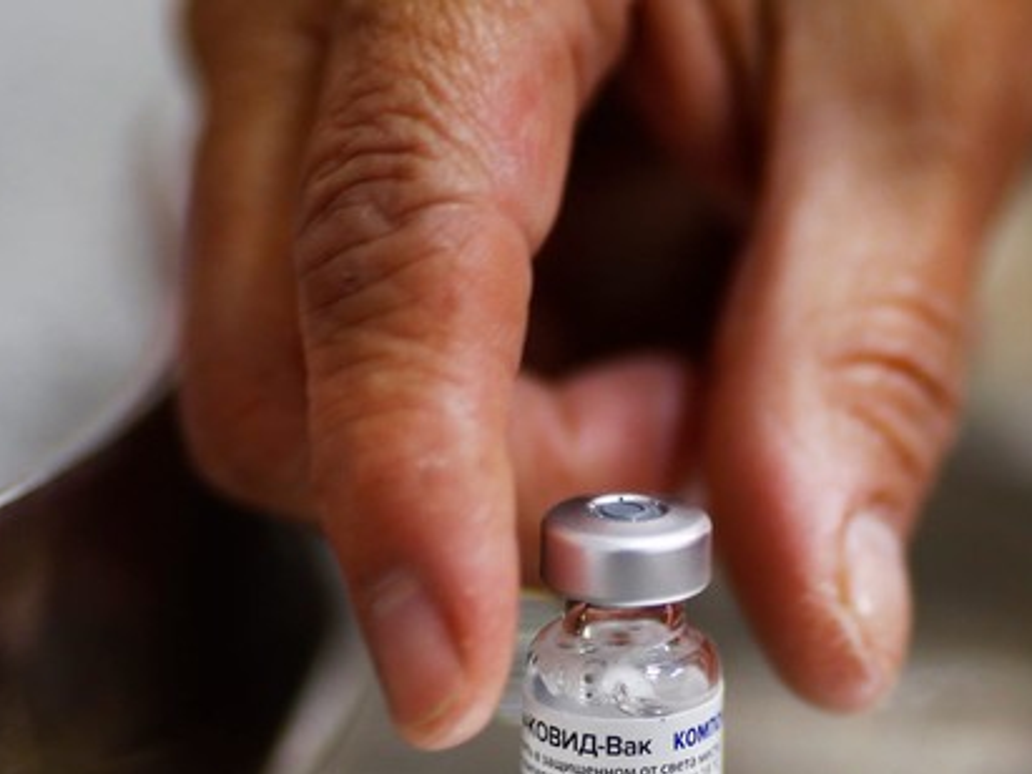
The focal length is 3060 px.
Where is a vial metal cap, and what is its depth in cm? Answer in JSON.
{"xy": [626, 549], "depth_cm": 23.6}
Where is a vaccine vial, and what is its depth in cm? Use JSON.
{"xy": [623, 719], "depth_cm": 23.5}
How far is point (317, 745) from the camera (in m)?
0.304
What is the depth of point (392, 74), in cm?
25.4
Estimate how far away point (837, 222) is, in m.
0.281
